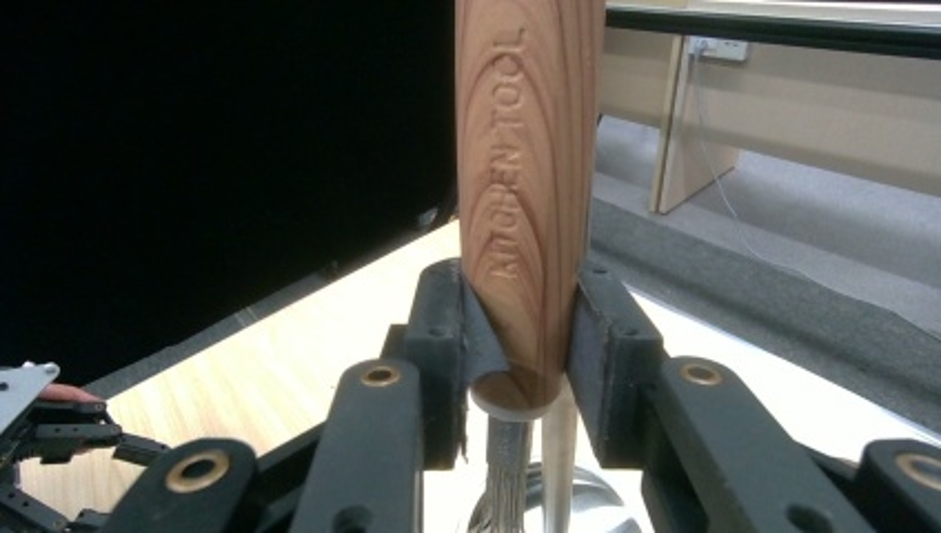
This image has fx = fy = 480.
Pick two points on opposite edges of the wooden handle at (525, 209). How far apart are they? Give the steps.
Real size ≈ 2.3 cm
Edge pixels: (460, 209), (587, 209)
Apparent size = 587 − 460 = 127 px
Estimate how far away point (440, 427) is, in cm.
7.9
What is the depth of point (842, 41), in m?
0.884
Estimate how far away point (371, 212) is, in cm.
132.8
